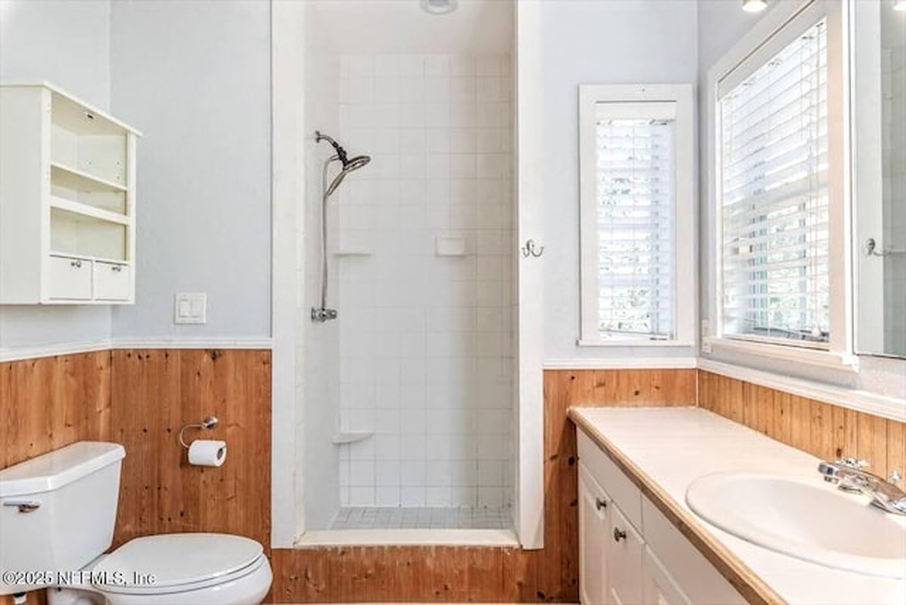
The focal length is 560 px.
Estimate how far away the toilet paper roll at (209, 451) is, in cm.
204.9
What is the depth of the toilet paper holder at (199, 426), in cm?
214.1
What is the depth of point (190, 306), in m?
2.16
